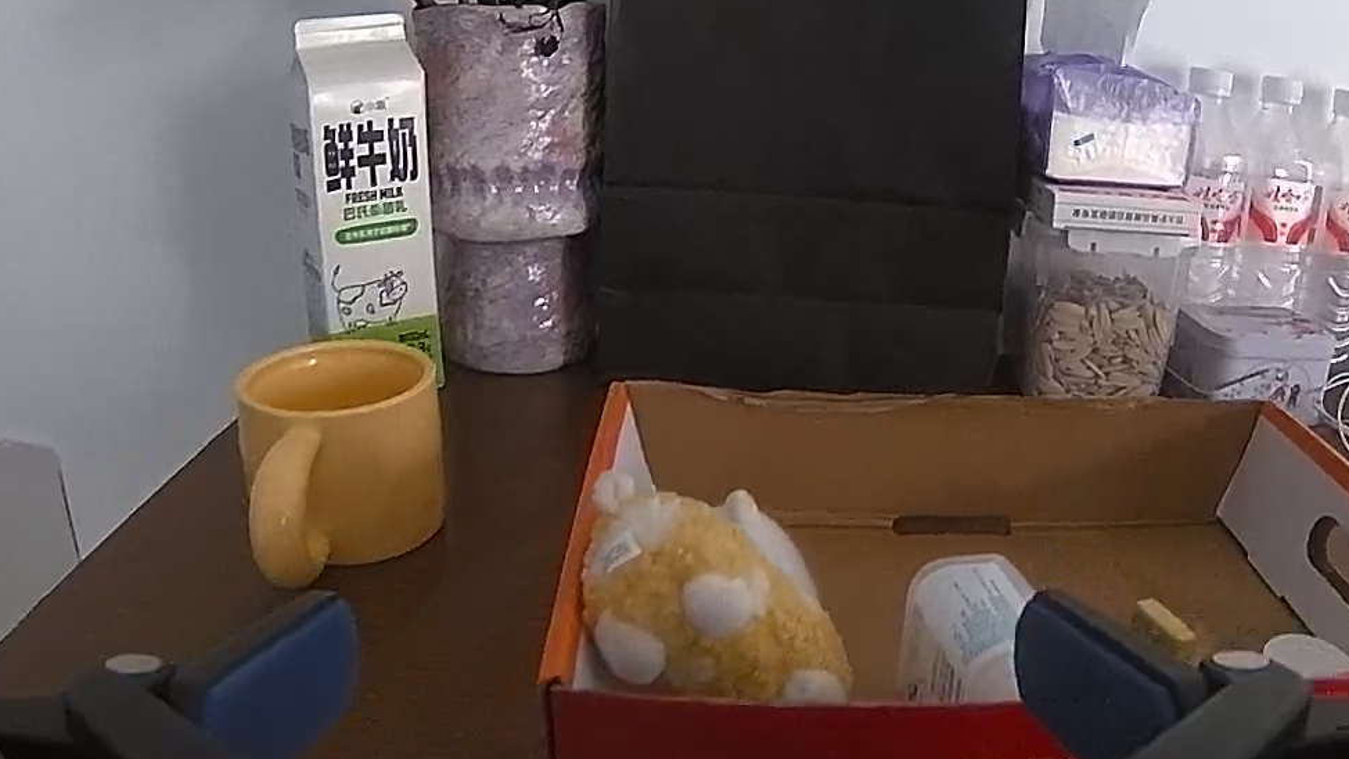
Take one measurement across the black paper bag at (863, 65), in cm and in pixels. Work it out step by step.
Actual span ≈ 25.0 cm
Edges: (607, 52), (1018, 73)
Span in pixels = sqrt((1018 - 607)^2 + (73 - 52)^2) = 412 px
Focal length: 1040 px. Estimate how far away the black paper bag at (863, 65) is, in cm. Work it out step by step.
Distance from the camera = focal length * actual span / span in pixels = 1040 * 25.0 / 412 = 63.1 cm
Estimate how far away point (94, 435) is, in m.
0.860
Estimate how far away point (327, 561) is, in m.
0.444
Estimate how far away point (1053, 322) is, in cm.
63.0
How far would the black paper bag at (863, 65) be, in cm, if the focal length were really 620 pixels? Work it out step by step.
Distance from the camera = focal length * actual span / span in pixels = 620 * 25.0 / 412 = 37.6 cm
